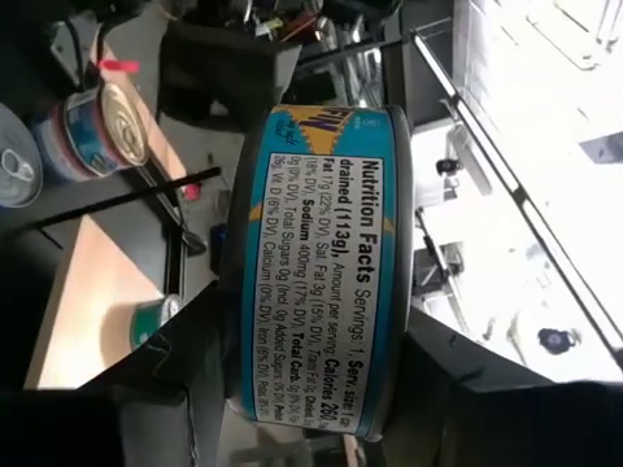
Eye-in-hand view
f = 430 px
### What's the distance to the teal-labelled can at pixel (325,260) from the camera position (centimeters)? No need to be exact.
Maybe 8 cm.

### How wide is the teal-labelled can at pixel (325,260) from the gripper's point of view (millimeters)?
Maybe 37 mm.

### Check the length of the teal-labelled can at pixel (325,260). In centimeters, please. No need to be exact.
I'd put the teal-labelled can at pixel (325,260) at 7 cm.

